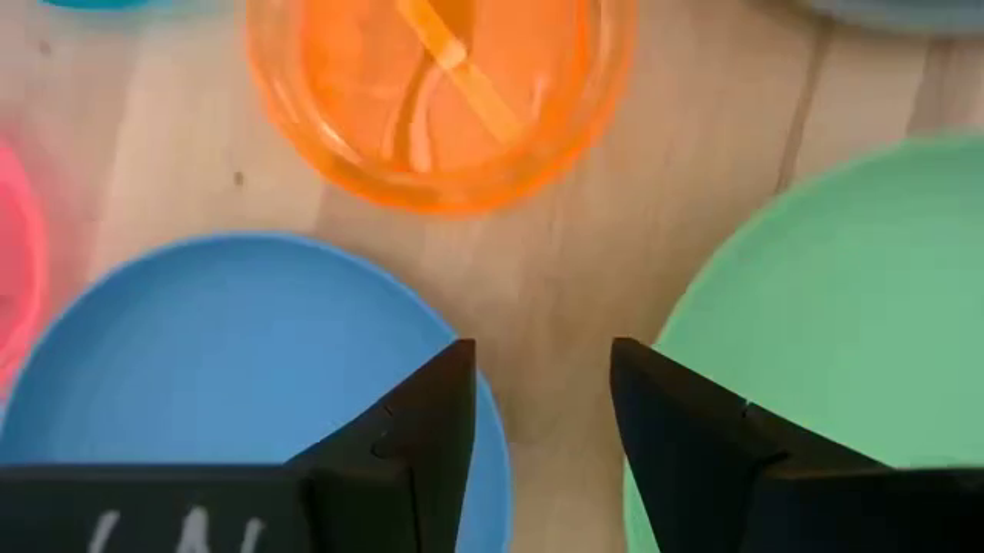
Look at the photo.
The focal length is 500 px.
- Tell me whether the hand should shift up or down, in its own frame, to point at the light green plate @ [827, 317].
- Go down.
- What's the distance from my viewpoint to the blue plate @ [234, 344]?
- Close to 0.207 m.
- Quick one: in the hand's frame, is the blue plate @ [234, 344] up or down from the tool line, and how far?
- Shift 0.040 m down.
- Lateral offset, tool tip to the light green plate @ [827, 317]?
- That's 0.128 m right.
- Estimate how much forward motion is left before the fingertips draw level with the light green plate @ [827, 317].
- About 0.093 m.
